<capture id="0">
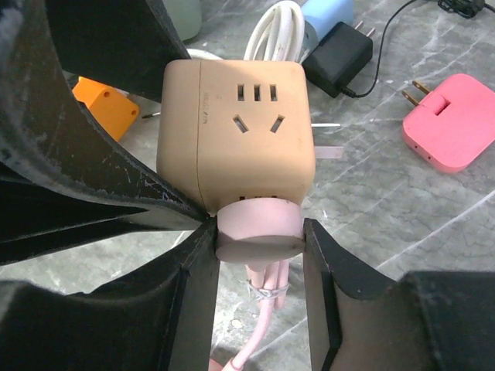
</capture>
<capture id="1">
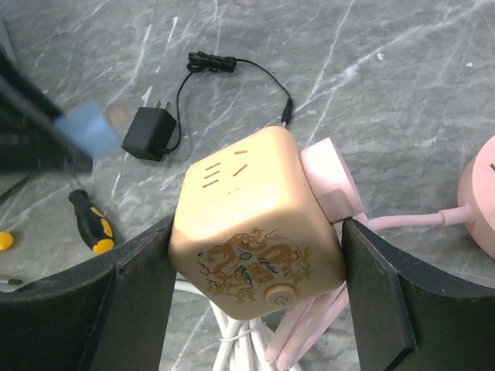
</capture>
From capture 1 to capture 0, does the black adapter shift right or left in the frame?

right

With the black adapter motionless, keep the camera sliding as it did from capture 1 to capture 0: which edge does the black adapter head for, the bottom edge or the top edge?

the top edge

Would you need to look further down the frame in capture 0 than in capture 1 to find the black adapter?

no

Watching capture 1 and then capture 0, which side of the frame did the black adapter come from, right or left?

left

